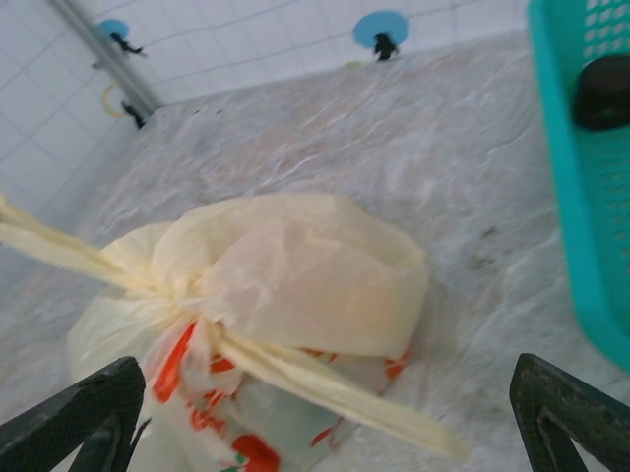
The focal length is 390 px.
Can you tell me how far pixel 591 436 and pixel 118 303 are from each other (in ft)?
0.86

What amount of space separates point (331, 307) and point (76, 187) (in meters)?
0.75

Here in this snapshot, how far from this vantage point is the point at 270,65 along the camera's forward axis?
71.4cm

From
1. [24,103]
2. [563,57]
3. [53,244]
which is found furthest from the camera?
[24,103]

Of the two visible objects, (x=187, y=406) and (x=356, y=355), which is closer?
(x=187, y=406)

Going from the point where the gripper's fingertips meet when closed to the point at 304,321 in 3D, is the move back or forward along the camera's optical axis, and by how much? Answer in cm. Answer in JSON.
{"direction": "forward", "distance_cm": 13.6}

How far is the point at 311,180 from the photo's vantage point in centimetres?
48.4

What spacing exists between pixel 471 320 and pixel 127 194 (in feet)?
1.98

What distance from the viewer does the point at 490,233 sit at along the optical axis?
1.110 ft

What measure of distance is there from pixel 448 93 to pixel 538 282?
27.9cm

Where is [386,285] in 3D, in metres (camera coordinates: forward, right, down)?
(0.265, 0.046, 0.034)

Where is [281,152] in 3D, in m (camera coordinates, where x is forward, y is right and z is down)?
(0.549, -0.054, -0.119)

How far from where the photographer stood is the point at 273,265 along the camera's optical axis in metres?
0.23

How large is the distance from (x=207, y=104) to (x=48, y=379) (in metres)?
0.54

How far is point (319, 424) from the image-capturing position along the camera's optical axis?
0.896 ft

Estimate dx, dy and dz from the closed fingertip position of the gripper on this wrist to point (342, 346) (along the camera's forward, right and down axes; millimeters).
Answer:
(148, 13, 35)

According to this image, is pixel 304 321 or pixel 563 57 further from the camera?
pixel 563 57

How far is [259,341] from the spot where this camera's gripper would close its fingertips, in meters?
0.14

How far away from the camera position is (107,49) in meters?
0.79

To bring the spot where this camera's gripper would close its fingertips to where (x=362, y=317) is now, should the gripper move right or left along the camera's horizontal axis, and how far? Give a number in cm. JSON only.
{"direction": "right", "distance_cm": 2.7}

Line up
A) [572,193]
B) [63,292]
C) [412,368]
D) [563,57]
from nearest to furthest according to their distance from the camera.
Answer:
[572,193]
[412,368]
[563,57]
[63,292]

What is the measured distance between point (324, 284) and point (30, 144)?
2.408ft

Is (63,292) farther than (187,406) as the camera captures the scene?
Yes

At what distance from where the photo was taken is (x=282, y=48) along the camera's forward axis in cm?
67.7

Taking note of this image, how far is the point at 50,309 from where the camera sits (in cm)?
55.2

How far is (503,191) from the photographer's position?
14.13 inches

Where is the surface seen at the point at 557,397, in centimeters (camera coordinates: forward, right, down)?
(7.6, 4.7, 3.2)
